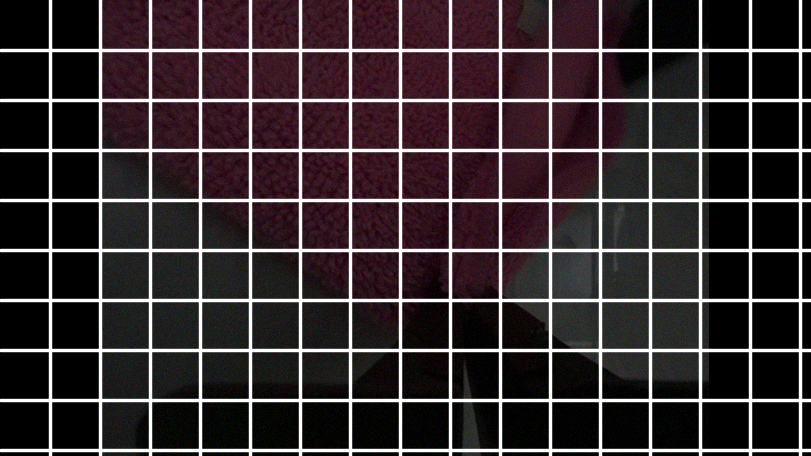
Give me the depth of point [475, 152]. 133 mm
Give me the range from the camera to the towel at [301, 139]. 105 mm
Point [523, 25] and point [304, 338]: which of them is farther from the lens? Point [523, 25]
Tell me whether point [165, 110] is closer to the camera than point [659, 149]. Yes
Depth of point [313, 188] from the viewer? 105 mm
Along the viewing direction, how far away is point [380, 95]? 120 mm
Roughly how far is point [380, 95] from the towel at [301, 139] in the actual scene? 29 mm
